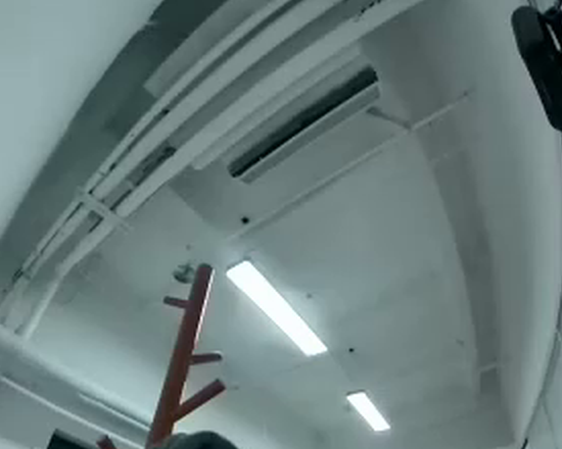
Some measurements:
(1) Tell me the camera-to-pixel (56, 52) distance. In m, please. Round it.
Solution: I'd estimate 0.6 metres.
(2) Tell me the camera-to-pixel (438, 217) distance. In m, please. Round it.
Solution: I'd estimate 2.4 metres.
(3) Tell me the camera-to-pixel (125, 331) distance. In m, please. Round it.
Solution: I'd estimate 2.3 metres.
